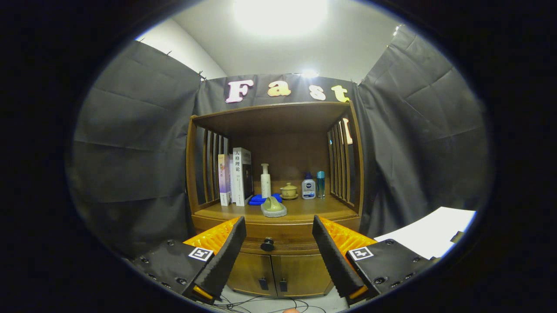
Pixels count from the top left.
* **the white pump bottle at 266,180 distance from lens:** 62 centimeters.
* **depth of the countertop stand books at 236,176:** 54 centimeters.
* **straight-line distance the dark round knob at 267,244 to the small lidded cup at 289,191:** 32 centimeters.
* **the blue cloth at 260,199-the dark round knob at 267,244 closer to camera:** The dark round knob.
* **the small lidded cup at 289,191 distance to camera:** 61 centimeters.
* **the white-and-blue bottle at 308,187 distance to camera:** 61 centimeters.
